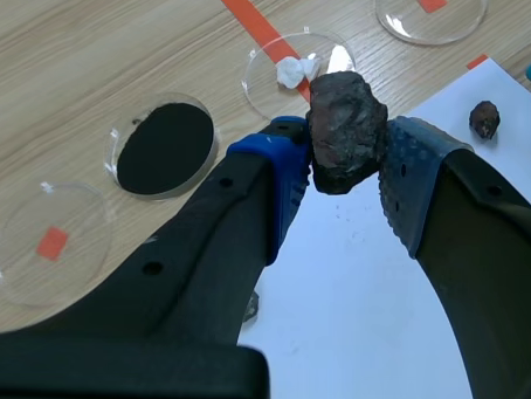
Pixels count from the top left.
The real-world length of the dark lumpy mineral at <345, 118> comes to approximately 0.035 m.
